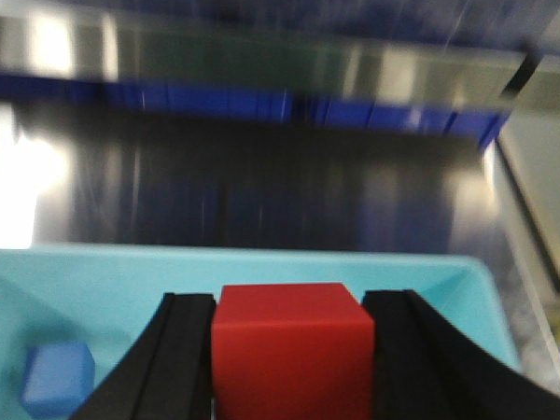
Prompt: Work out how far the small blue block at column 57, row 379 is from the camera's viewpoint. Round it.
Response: It's roughly 0.29 m from the lens.

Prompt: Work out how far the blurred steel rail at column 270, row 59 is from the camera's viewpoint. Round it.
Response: It's roughly 0.44 m from the lens.

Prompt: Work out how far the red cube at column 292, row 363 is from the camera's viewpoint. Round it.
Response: It's roughly 0.10 m from the lens.

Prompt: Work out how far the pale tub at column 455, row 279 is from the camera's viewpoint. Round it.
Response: It's roughly 0.31 m from the lens.

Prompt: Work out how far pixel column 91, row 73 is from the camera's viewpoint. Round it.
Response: It's roughly 0.44 m from the lens.

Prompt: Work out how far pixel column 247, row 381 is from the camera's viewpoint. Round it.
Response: It's roughly 0.10 m from the lens.

